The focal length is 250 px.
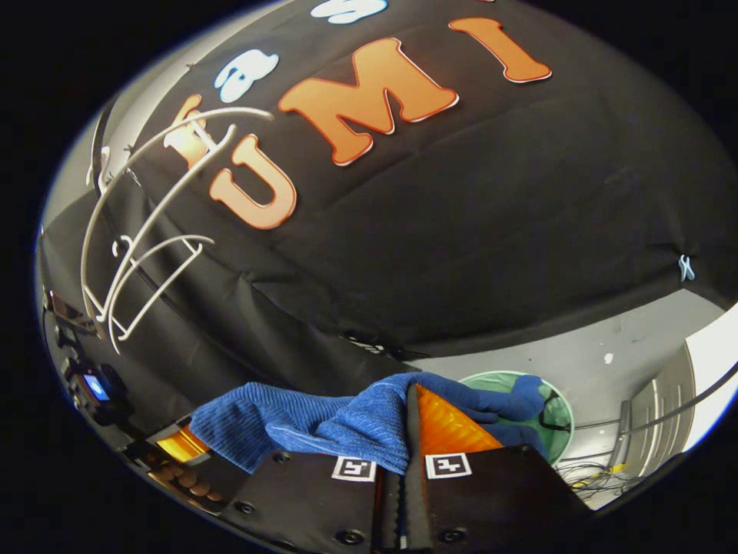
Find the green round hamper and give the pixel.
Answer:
(564,418)

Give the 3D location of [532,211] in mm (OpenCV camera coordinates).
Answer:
(478, -228, 595)

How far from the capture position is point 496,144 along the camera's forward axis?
490 mm

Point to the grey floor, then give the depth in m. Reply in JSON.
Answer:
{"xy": [593, 345], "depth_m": 0.726}

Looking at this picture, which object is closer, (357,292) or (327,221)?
(327,221)

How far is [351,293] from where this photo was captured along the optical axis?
968mm

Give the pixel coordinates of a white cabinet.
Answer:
(666, 396)

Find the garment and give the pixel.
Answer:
(301, 427)

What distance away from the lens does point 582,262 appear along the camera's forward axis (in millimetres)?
657

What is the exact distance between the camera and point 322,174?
2.081 feet

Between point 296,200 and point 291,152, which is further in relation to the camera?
point 296,200

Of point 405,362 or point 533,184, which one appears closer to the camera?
point 533,184

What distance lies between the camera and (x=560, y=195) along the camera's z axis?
532 mm

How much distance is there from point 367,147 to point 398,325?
81.5 centimetres

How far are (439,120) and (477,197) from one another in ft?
0.874

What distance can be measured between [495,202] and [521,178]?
11.7 centimetres

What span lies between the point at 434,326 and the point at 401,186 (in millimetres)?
696

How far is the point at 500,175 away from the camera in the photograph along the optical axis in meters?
0.548

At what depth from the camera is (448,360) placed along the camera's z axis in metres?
1.183

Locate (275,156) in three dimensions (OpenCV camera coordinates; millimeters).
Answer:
(-279, -391, 600)

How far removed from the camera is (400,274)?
2.812 feet
